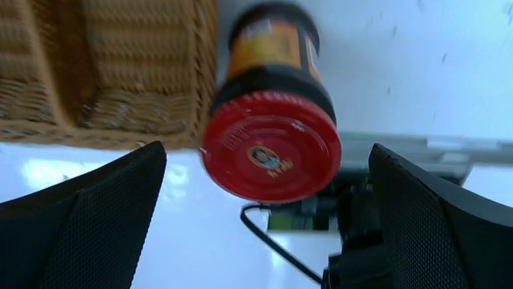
(1) How far laterally do the gripper fingers have to travel to be aligned with the jar at (x=271, y=143), in centimeters? Reply in plain English.
Solution: Probably 0.2 cm right.
